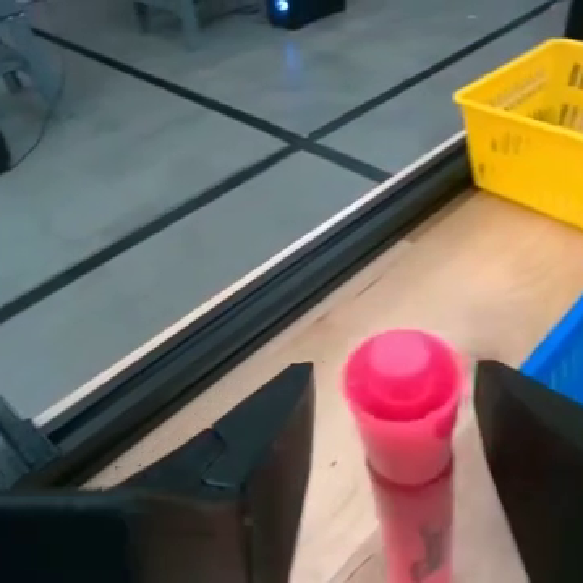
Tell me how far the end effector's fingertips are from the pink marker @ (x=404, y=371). Around 3.3 cm to the pink marker @ (x=404, y=371).
